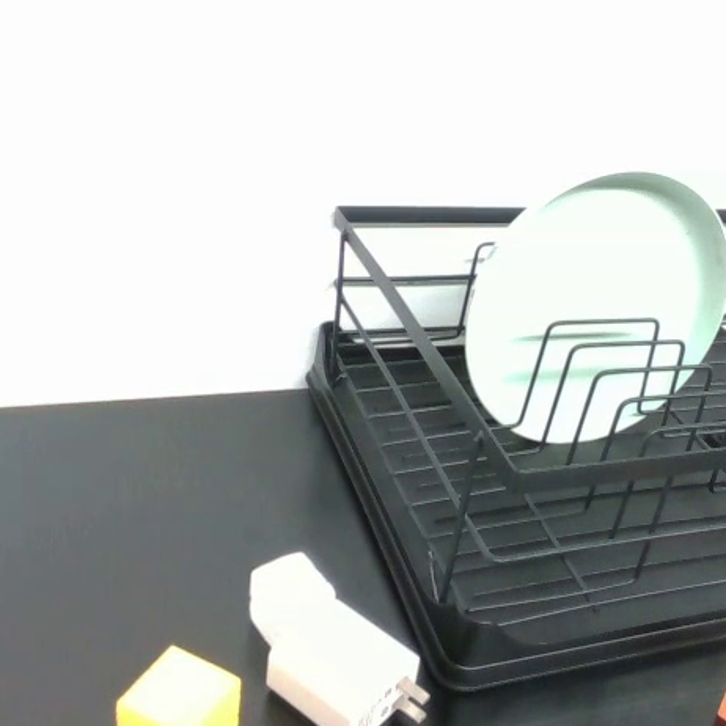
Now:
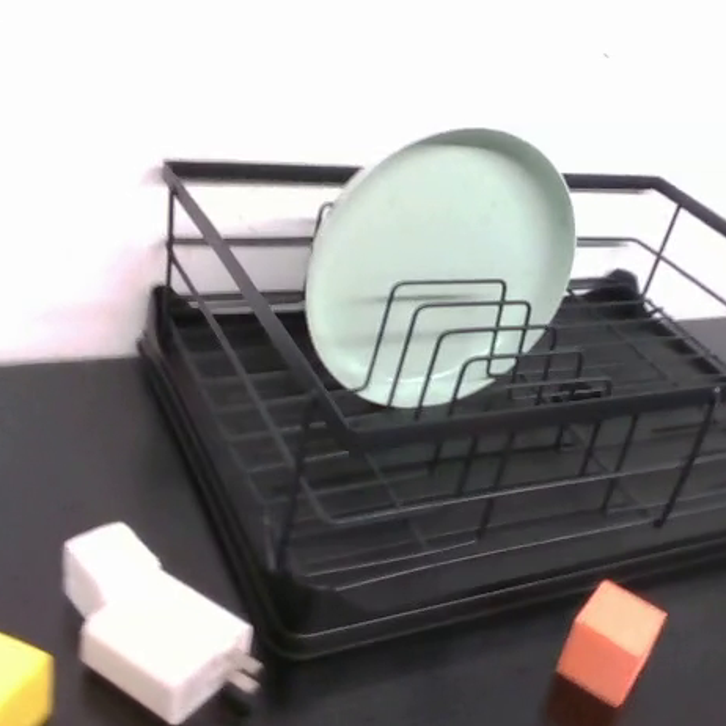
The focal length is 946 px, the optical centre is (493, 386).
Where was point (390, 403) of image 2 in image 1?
[545, 439]
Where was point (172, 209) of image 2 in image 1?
[342, 252]
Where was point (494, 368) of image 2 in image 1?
[646, 405]
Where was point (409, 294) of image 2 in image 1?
[564, 333]
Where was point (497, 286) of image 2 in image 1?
[650, 325]
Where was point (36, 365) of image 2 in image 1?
[218, 398]
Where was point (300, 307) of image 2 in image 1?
[458, 342]
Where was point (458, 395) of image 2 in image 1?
[612, 434]
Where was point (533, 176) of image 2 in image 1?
[688, 215]
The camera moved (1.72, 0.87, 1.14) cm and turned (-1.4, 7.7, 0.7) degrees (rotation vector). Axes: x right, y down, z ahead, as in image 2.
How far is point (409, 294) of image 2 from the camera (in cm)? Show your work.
In image 1: (564, 333)
Lens distortion: small
Without the rotation = (564, 333) rotated by (1.4, -7.7, -0.7) degrees = (436, 310)
Disparity in x = 436 - 409 = 27 px
Pixels from centre = 436 - 493 = -57 px
Depth = (focal length * move right - pixels from centre * move ahead) / disparity = (946 * 1.72 - (-57) * 1.14) / 27 = (1627.12 - (-64.98)) / 27 = 1692.1 / 27 = 62.7 cm
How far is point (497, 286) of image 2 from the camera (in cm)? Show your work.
In image 1: (650, 325)
Lens distortion: small
Without the rotation = (650, 325) rotated by (1.4, -7.7, -0.7) degrees = (521, 302)
Disparity in x = 521 - 497 = 24 px
Pixels from centre = 521 - 493 = 28 px
Depth = (focal length * move right - pixels from centre * move ahead) / disparity = (946 * 1.72 - 28 * 1.14) / 24 = (1627.12 - 31.92) / 24 = 1595.2 / 24 = 66.5 cm
